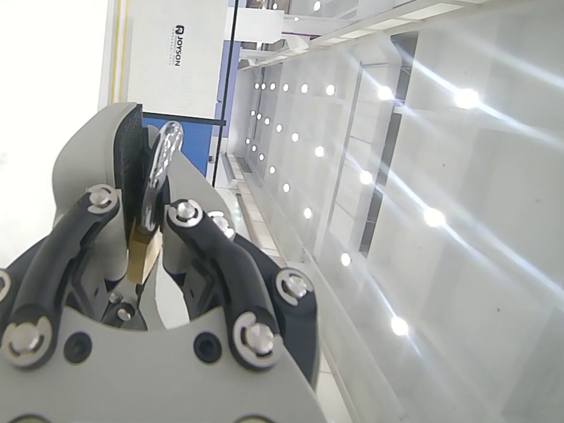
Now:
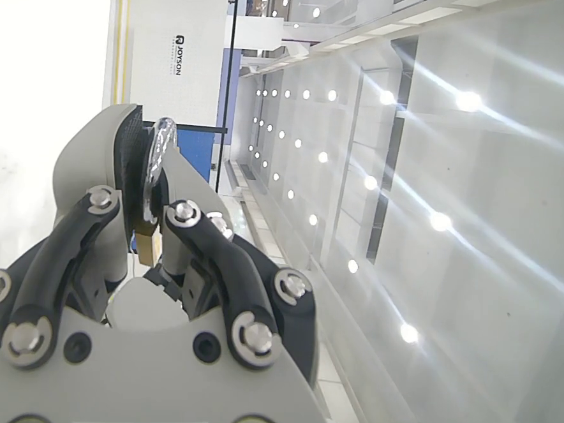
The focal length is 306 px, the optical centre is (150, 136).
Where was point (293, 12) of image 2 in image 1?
[293, 5]
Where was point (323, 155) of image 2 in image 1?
[320, 150]
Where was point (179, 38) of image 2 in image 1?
[179, 28]
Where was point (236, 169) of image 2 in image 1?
[233, 162]
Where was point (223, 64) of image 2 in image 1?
[223, 56]
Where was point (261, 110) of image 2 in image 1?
[259, 103]
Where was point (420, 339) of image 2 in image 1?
[410, 331]
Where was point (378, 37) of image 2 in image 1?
[378, 32]
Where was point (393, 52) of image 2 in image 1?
[393, 48]
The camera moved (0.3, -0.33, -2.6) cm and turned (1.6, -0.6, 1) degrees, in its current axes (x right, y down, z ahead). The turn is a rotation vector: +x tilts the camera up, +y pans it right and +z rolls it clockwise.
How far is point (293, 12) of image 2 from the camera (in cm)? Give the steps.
In image 1: (293, 5)
Lens distortion: small
With the camera's turn undone = (293, 5) rotated by (-1.6, 0.6, -1) degrees = (293, 12)
Disparity in x = 293 - 293 = 0 px, too small to triangulate
Estimated depth ≈ 822.2 cm
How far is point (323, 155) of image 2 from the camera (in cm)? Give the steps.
In image 1: (320, 150)
Lens distortion: small
With the camera's turn undone = (320, 150) rotated by (-1.6, 0.6, -1) degrees = (325, 156)
Disparity in x = 325 - 323 = 2 px, too small to triangulate
Estimated depth ≈ 768.7 cm
